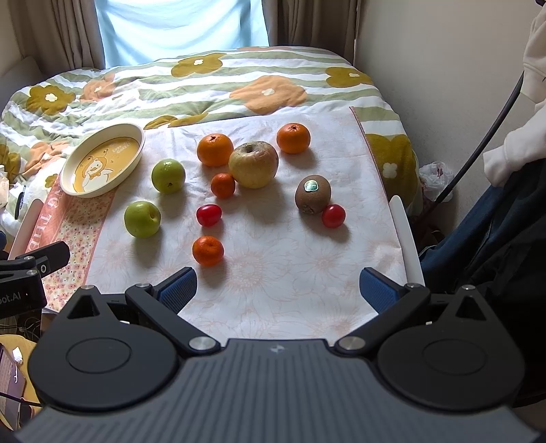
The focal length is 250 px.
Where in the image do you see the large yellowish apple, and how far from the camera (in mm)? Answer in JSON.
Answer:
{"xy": [253, 164], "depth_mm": 341}

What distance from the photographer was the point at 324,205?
0.337 meters

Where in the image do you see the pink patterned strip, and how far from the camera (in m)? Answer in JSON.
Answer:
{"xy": [73, 231], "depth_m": 0.329}

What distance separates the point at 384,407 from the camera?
34 mm

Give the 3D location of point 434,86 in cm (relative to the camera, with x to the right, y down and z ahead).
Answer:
(59.3, -45.9, 73.5)

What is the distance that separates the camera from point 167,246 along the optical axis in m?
0.322

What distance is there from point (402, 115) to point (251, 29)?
1.100 m

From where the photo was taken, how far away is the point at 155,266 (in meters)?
0.304

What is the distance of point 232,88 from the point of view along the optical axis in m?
0.925

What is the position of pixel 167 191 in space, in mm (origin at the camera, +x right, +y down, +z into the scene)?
(-163, -27, 360)

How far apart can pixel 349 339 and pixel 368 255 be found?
10.76 inches

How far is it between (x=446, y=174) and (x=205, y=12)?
1.573 metres

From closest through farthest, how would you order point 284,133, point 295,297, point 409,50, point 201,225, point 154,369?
point 154,369, point 295,297, point 201,225, point 284,133, point 409,50

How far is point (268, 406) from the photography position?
0.037 m

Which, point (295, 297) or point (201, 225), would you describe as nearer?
point (295, 297)

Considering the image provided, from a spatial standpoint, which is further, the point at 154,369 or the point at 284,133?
the point at 284,133

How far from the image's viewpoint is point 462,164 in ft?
2.228

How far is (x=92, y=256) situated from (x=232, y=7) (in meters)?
1.594

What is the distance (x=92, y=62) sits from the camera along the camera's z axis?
116.1 cm
